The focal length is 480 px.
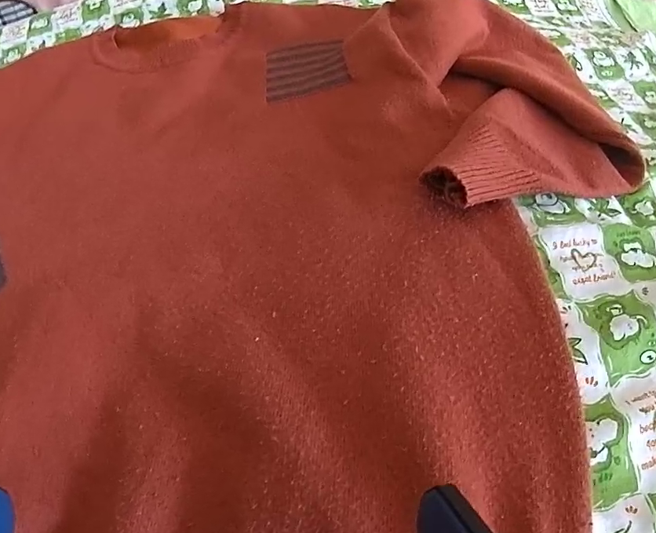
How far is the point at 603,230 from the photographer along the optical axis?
0.251 metres

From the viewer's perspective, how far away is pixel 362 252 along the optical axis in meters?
0.264

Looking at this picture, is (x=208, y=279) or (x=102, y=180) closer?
(x=208, y=279)

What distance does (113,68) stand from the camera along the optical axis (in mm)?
433

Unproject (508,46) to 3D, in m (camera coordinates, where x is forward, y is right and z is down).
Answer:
(0.389, 0.173, -0.202)

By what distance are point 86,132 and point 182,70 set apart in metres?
0.114

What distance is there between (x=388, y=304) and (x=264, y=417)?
0.083 metres

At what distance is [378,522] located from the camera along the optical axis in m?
0.153

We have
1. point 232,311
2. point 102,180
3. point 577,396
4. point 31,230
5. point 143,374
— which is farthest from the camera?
point 102,180

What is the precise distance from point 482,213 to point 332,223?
89mm

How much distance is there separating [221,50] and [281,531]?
0.430m

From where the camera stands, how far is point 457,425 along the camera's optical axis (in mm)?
181

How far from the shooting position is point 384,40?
0.385 metres

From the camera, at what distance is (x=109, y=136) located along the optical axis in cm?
35.8

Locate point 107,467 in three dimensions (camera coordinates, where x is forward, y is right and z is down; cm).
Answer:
(17.3, -9.0, 8.3)

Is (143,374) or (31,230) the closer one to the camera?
(143,374)

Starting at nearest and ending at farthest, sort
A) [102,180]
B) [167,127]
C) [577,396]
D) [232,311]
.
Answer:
[577,396]
[232,311]
[102,180]
[167,127]

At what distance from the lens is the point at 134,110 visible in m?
0.382

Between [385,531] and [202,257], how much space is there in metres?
0.181

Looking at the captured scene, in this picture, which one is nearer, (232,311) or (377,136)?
(232,311)

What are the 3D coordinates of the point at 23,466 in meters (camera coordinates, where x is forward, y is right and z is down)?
(0.170, -0.133, 0.087)

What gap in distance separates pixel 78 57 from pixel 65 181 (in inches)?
8.82

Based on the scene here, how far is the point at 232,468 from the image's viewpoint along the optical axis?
0.572 ft
